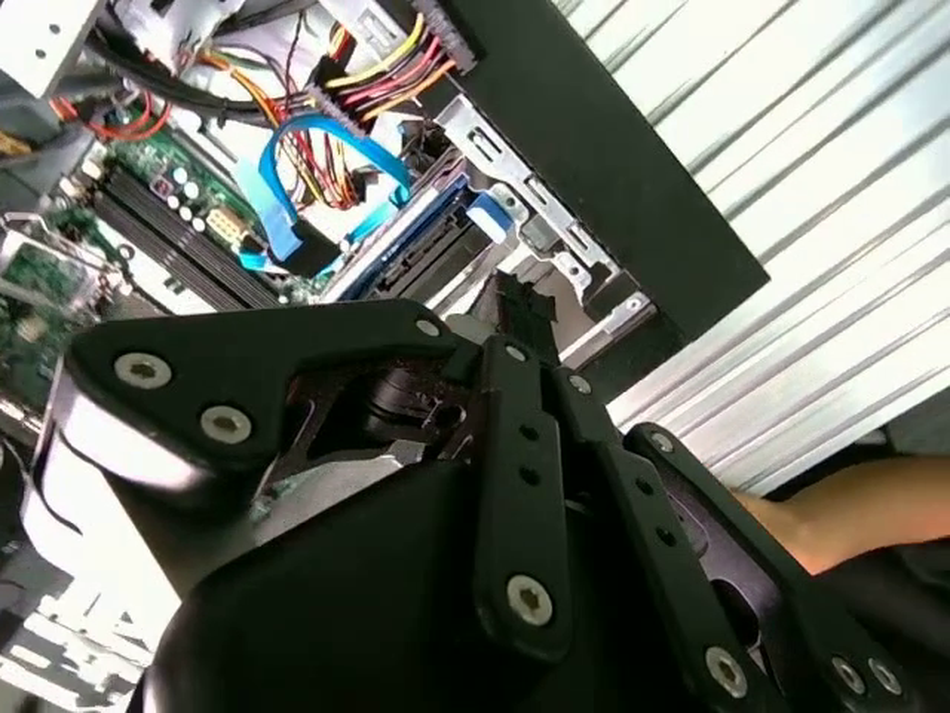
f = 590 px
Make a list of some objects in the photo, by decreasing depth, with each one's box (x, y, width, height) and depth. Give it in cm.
- green motherboard: [0, 244, 94, 169], 39.2 cm
- black RAM module: [92, 165, 187, 145], 35.1 cm
- green motherboard: [110, 129, 153, 121], 34.3 cm
- blue flat cable: [239, 251, 30, 21], 32.4 cm
- multicolored wire bundle: [202, 13, 157, 196], 30.6 cm
- multicolored wire bundle: [325, 13, 131, 109], 17.0 cm
- blue flat cable: [233, 159, 68, 101], 16.0 cm

